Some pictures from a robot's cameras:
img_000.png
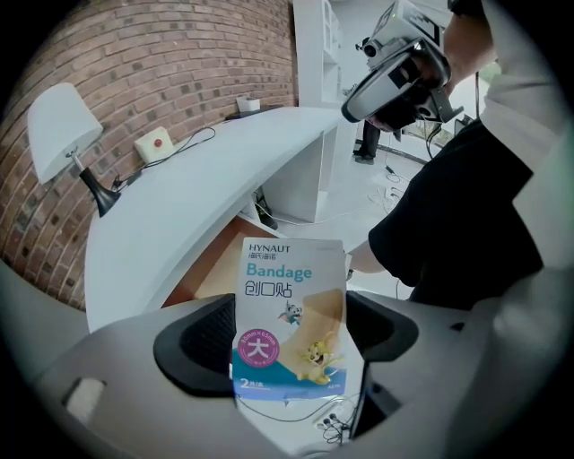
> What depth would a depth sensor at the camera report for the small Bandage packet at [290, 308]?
7.7 centimetres
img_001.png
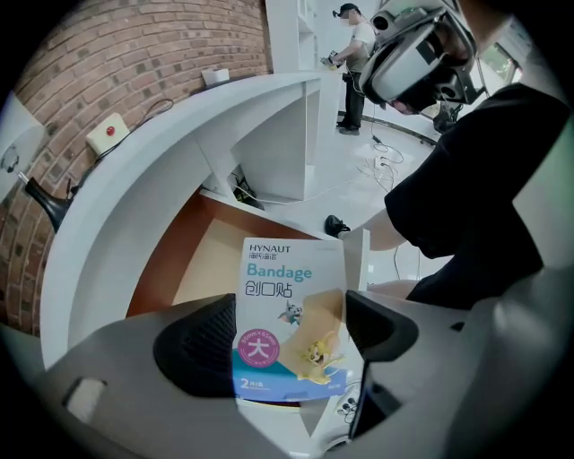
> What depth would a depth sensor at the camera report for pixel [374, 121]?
176.3 centimetres
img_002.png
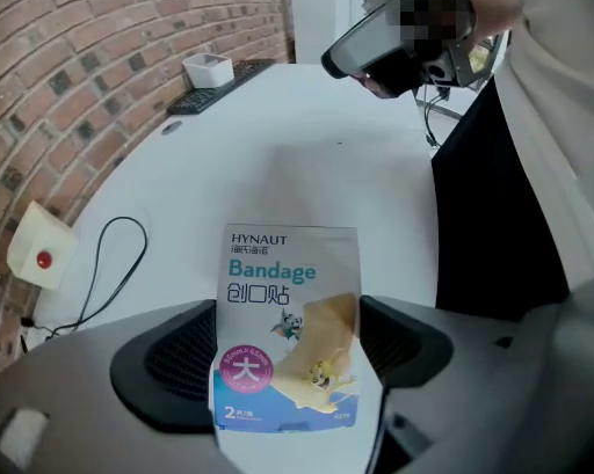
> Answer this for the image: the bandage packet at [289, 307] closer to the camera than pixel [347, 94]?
yes
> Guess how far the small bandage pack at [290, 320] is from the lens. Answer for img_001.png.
7.5 centimetres
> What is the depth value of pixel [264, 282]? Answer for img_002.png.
10.1 centimetres
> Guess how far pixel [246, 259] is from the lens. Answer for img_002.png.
10.3 centimetres
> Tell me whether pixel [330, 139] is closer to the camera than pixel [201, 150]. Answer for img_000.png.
no
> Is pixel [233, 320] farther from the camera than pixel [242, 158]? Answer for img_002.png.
no
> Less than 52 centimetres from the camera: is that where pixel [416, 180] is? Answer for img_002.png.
yes
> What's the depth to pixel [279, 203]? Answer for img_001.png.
98.1 centimetres
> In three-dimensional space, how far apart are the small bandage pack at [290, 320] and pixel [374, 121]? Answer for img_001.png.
293.2 centimetres
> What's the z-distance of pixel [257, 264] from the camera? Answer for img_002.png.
10.3 centimetres
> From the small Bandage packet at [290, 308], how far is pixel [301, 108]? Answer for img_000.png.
105.9 centimetres
